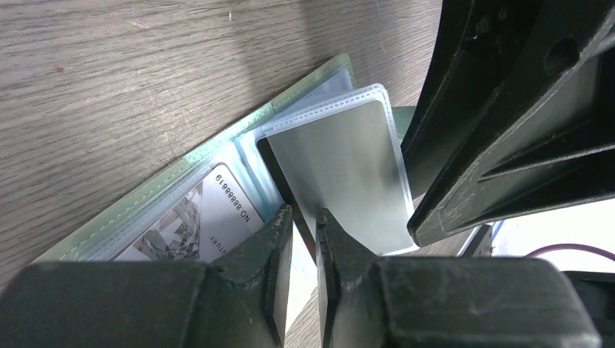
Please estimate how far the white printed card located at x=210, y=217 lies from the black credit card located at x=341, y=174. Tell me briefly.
Looks like 58 mm.
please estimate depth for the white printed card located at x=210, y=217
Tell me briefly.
120 mm from the camera.
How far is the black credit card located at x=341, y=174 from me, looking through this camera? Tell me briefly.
Estimated at 139 mm.
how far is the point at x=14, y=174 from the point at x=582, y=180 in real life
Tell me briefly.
About 189 mm.
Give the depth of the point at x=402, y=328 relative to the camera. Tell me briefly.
Depth: 30 mm.
